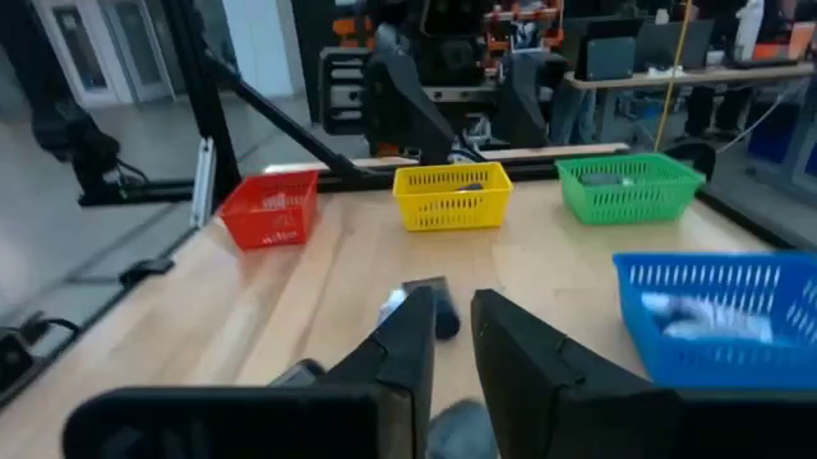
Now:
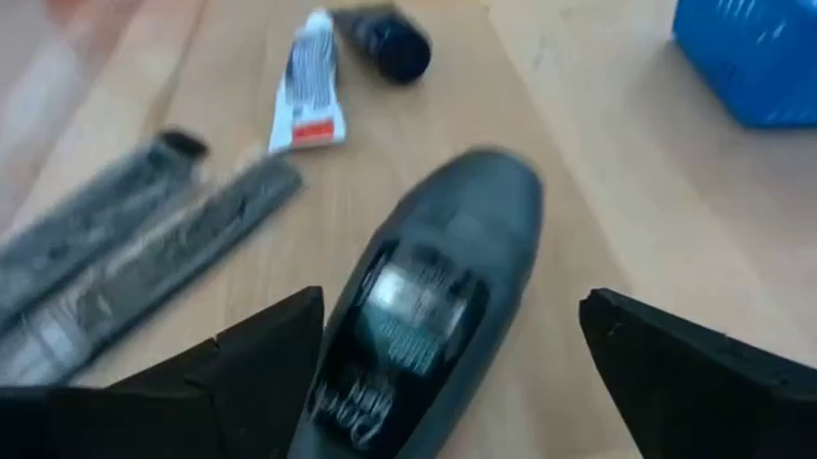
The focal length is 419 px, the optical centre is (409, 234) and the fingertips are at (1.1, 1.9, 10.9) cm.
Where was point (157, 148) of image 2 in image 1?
[301, 370]
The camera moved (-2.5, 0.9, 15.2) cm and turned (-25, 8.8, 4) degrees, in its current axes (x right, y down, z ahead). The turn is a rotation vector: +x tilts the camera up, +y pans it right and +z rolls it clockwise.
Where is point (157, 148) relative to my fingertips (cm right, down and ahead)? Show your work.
In image 1: (301, 370)
Lens distortion: small
With the camera's turn undone = (301, 370) rotated by (25, -8.8, -4) degrees = (239, 194)
Shift in x = 239 - 157 = 82 px
Pixels from centre = 239 - 409 = -170 px
Depth = (focal length · move right - pixels from centre · move ahead) / shift = (419 · (-2.5) - (-170) · 15.2) / 82 = (-1047.5 - (-2584)) / 82 = 1536.5 / 82 = 18.7 cm
Right of the camera ≈ -11.4 cm
Down from the camera ≈ -3.9 cm
From the fingertips = (right, down, depth) - fingertips = (-11.4, -3.9, 18.7) - (1.1, 1.9, 10.9) = (-12.5, -5.8, 7.8) cm
Would closing now pinch that exact spot? no
